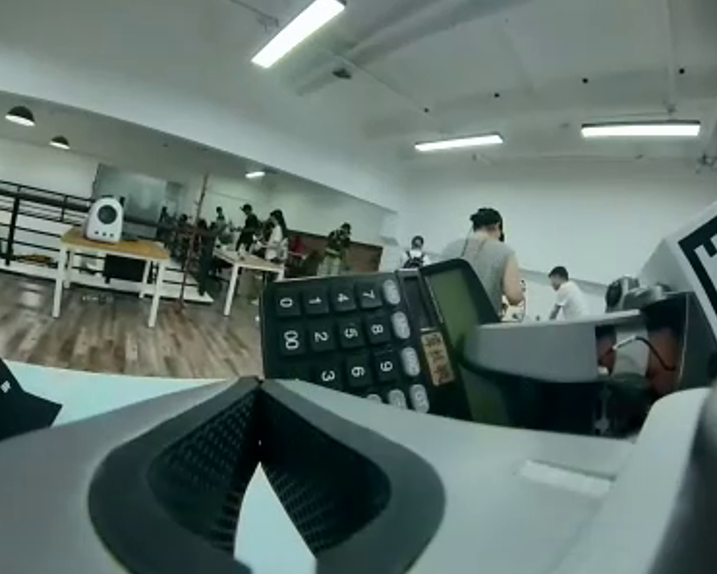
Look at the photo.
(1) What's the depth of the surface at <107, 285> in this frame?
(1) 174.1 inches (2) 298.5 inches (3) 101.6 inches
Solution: (3)
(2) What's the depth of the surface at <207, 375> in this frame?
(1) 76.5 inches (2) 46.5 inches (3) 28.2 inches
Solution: (1)
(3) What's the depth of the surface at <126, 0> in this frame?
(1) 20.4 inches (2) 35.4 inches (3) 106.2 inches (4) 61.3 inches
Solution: (4)
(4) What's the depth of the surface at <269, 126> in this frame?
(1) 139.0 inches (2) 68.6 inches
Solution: (1)
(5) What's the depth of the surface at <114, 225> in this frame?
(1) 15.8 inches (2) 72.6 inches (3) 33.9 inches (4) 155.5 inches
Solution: (2)
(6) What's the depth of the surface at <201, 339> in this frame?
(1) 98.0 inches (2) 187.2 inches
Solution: (1)
